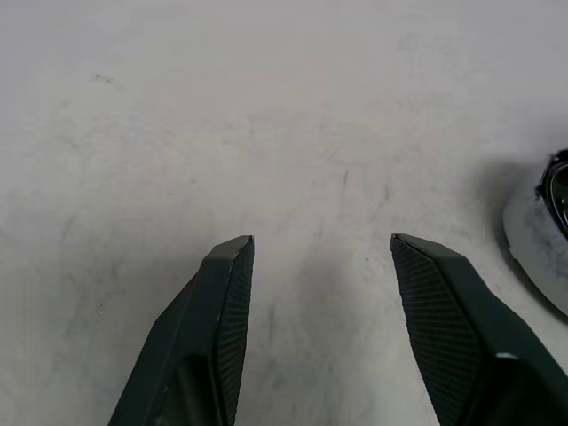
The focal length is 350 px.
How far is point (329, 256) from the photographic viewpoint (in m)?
0.137

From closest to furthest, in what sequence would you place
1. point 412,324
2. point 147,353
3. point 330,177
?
point 147,353 < point 412,324 < point 330,177

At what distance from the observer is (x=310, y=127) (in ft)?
0.568

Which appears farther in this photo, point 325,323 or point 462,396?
point 325,323

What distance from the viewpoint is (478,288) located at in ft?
0.222

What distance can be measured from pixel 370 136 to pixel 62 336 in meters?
0.155

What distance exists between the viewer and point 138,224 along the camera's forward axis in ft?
0.445

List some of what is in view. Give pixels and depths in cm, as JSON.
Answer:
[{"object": "lid", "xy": [532, 248], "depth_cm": 13.7}]

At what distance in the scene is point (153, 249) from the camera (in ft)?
0.430

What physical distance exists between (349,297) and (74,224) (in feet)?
0.351

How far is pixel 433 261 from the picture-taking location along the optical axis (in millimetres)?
76

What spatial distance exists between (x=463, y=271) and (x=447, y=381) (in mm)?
22

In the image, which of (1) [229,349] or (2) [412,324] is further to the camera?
(2) [412,324]

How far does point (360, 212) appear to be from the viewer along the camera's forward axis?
15.1cm

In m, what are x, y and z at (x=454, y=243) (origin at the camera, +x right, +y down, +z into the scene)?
(0.074, 0.012, 0.151)

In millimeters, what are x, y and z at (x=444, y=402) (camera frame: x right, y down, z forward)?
(32, 38, 70)

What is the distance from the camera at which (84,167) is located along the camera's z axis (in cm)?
14.6

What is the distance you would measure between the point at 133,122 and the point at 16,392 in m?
0.112
